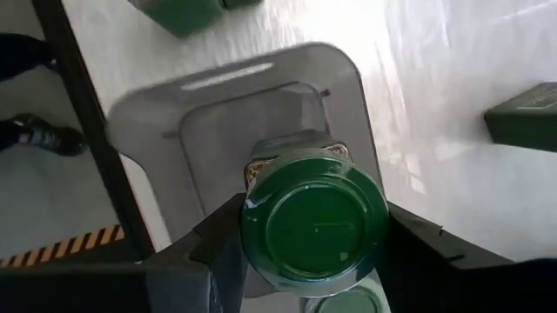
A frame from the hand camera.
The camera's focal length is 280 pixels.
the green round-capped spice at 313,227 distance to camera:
8 cm.
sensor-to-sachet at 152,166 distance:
No sachet visible.
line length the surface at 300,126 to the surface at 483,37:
16 cm.
